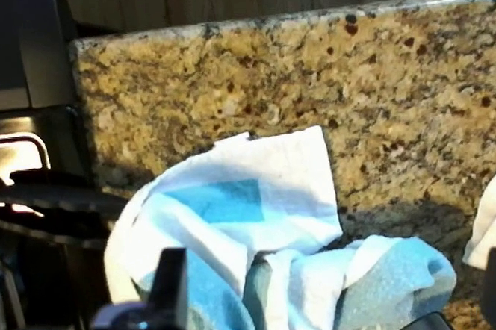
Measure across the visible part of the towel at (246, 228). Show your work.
Real size ≈ 20.6 cm
Edge pixels: (150, 183), (424, 312)
Apparent size = √((424 − 150)² + (312 − 183)²) = 303 px
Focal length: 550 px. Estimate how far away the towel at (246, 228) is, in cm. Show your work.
Distance from the camera = focal length × real size / apparent size = 550 × 20.6 / 303 = 37.4 cm
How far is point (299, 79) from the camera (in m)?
0.378
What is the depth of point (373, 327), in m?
0.390
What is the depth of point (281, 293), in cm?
35.9
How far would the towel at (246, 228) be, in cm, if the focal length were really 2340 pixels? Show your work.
Distance from the camera = focal length × real size / apparent size = 2340 × 20.6 / 303 = 159.1 cm
